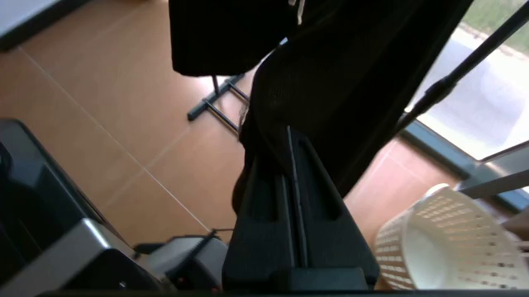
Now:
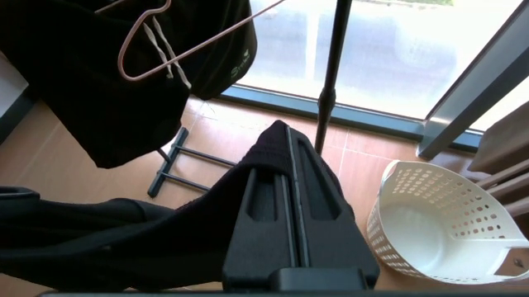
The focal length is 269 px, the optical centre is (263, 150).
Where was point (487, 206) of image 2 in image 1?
[511, 265]
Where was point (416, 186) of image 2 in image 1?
[444, 218]
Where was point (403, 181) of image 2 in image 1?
[435, 207]
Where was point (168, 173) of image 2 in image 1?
[212, 104]
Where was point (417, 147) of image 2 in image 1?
[458, 183]
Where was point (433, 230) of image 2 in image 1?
[438, 264]
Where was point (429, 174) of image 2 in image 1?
[466, 212]
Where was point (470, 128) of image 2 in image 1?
[523, 189]
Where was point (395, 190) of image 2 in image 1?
[421, 212]
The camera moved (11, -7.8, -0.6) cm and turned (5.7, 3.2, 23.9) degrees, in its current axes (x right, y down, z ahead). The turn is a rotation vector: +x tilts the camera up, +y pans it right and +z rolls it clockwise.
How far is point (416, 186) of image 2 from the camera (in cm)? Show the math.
Same point in image 1: (444, 218)
Lens distortion: small
Corrected for the turn = (444, 218) rotated by (-5.7, -3.2, -23.9) degrees = (443, 168)
Shift in x = 443 − 416 = 27 px
Pixels from centre = 443 − 263 = 180 px
Depth = (focal length × move right − pixels from centre × move ahead) ÷ shift = (269 × 11 − 180 × (-0.6)) ÷ 27 = (2959 − (-108)) ÷ 27 = 3067 ÷ 27 = 113.6 cm
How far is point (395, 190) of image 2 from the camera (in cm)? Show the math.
Same point in image 1: (421, 212)
Lens distortion: small
Corrected for the turn = (421, 212) rotated by (-5.7, -3.2, -23.9) degrees = (421, 172)
Shift in x = 421 − 395 = 26 px
Pixels from centre = 421 − 263 = 158 px
Depth = (focal length × move right − pixels from centre × move ahead) ÷ shift = (269 × 11 − 158 × (-0.6)) ÷ 26 = (2959 − (-94.8)) ÷ 26 = 3053.8 ÷ 26 = 117.5 cm
